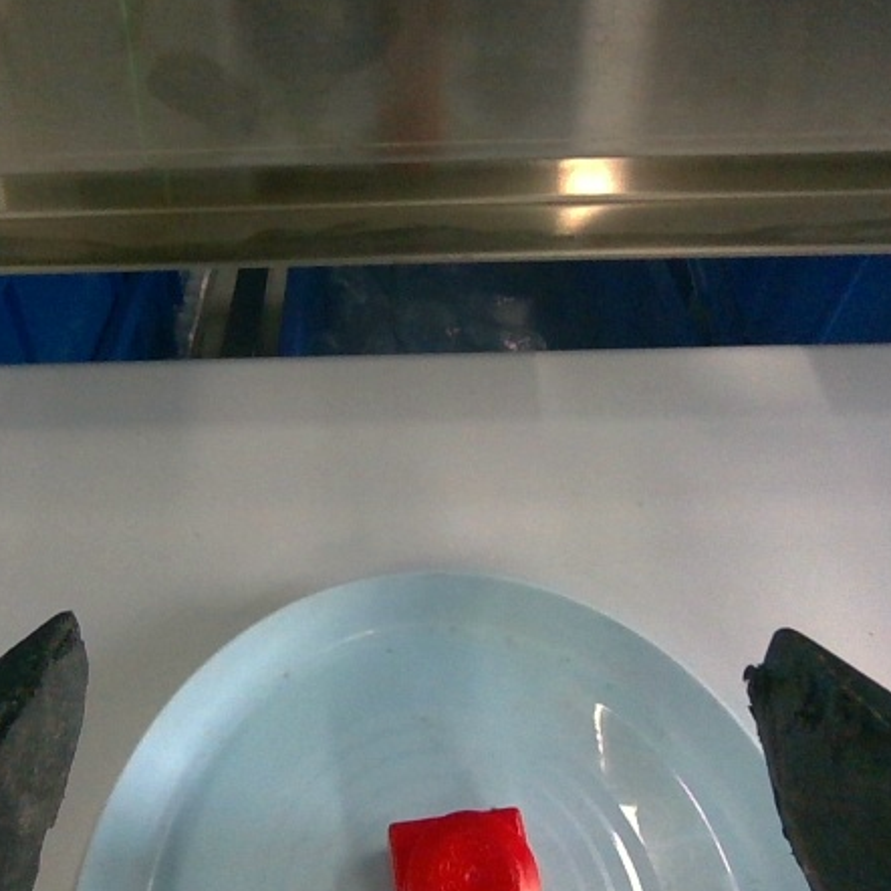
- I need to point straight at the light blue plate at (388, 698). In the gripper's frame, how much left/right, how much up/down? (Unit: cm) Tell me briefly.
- Move the gripper 0.1 cm right and 11.0 cm down.
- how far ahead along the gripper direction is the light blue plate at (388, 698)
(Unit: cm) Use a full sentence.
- Only counting the approach direction, the light blue plate at (388, 698) is forward of the fingertip plane by 9.6 cm.
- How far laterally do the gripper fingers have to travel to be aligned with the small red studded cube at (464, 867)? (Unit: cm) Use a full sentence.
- The lateral shift required before the jaws line up with the small red studded cube at (464, 867) is 1.4 cm right.
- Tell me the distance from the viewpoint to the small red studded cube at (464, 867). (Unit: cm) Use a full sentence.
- In camera coordinates, the small red studded cube at (464, 867) has a depth of 16.7 cm.
